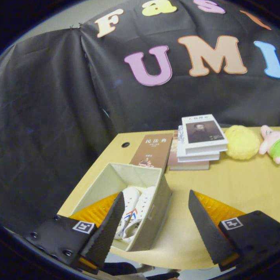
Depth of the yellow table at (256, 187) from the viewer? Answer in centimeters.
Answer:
~27.7 centimetres.
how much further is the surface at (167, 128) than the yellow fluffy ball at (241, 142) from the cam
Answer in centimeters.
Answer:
~58.8 centimetres.
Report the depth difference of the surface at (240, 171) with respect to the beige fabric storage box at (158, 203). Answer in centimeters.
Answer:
~7.9 centimetres.
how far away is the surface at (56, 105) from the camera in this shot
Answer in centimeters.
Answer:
~70.3 centimetres.
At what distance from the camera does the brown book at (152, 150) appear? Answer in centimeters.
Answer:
~61.3 centimetres.
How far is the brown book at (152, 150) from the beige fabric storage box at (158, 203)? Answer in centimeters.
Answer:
~35.2 centimetres.
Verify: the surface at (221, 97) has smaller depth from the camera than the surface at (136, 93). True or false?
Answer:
True.
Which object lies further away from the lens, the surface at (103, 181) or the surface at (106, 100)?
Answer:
The surface at (106, 100).
